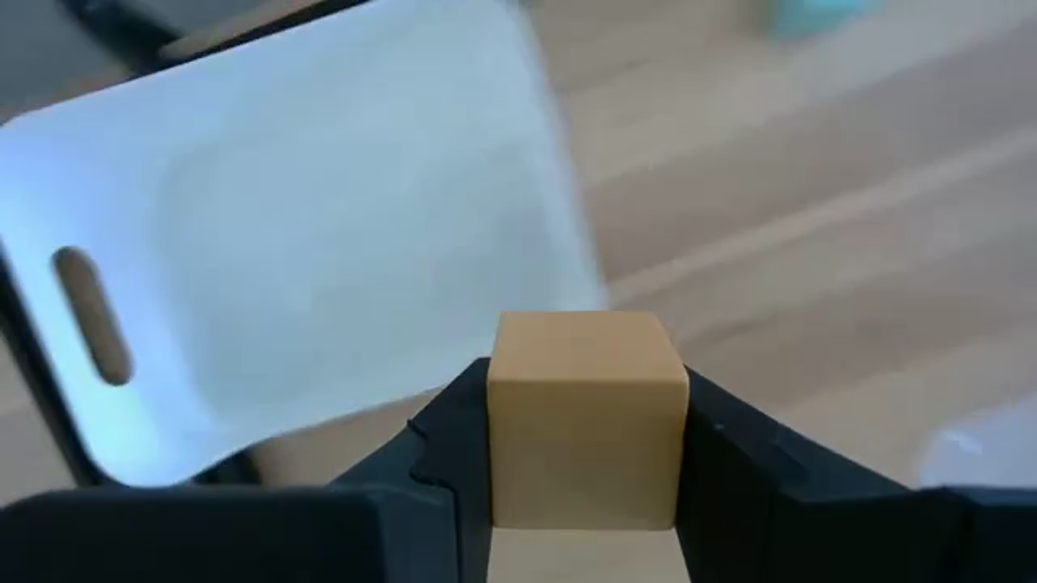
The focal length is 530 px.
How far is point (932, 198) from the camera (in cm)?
26.1
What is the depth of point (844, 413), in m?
0.272
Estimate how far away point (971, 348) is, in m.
0.270
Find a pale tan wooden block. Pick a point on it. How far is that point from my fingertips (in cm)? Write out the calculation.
Where the fingertips would meet: pixel (572, 390), depth ≈ 11.0 cm
Pale tan wooden block: pixel (588, 378), depth ≈ 8.2 cm
Ahead = object depth - fingertip depth = 8.2 - 11.0 = -2.8 cm
Right of the fingertips ≈ 0.0 cm
Down from the fingertips ≈ -0.7 cm
Total distance = √(ahead² + right² + down²) = √((-2.8)² + 0.0² + (-0.7)²) = 2.9 cm
